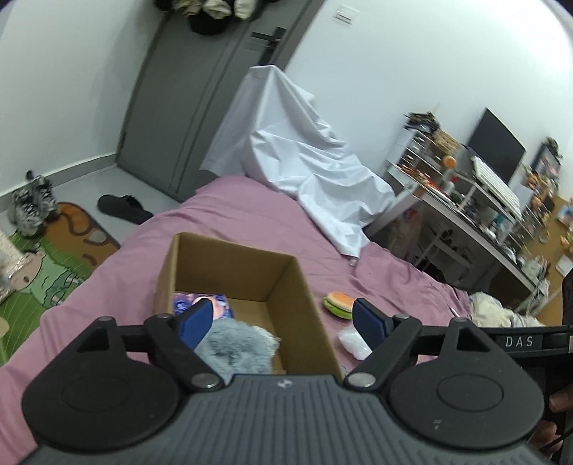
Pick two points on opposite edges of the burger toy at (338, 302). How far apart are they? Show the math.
Real size ≈ 4.1 cm
Opposite edges: (335, 316), (341, 292)
Apparent size = √((341 − 335)² + (316 − 292)²) = 25 px
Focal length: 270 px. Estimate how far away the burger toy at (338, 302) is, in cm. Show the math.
Depth = focal length × real size ÷ apparent size = 270 × 4.1 ÷ 25 = 44.3 cm
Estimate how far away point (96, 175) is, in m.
1.186
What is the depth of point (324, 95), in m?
1.054
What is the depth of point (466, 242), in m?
1.133
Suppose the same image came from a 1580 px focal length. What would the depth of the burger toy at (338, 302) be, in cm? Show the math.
Depth = focal length × real size ÷ apparent size = 1580 × 4.1 ÷ 25 = 259.1 cm
